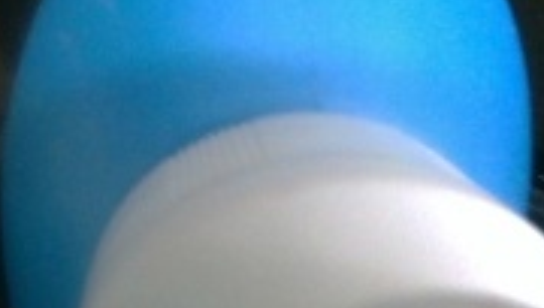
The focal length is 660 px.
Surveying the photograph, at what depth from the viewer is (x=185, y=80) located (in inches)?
2.92

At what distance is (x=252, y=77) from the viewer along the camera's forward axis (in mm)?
75

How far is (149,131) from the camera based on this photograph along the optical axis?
0.074 m

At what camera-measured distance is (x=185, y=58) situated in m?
0.074
